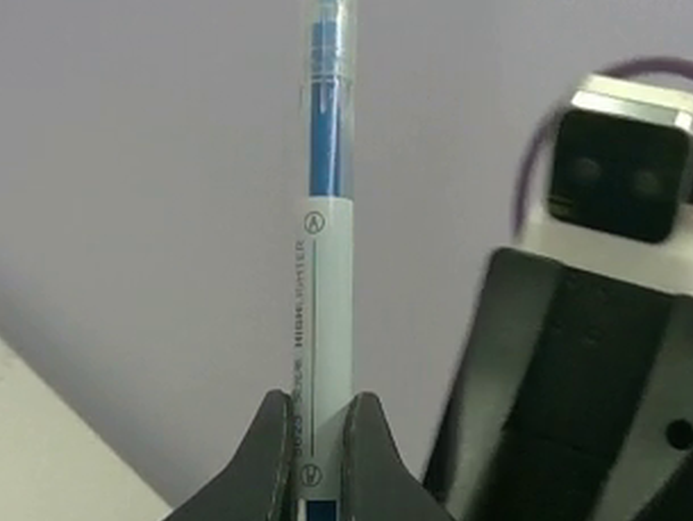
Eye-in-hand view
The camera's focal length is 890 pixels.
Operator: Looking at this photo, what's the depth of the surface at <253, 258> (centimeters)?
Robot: 83.3 cm.
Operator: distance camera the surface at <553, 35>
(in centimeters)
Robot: 74.4 cm.
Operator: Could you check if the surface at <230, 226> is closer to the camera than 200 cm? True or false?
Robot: True.
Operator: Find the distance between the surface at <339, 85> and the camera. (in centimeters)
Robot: 14.7 cm.
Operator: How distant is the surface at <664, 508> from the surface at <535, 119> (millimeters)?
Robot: 548 mm.
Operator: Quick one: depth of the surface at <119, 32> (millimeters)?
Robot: 870 mm.
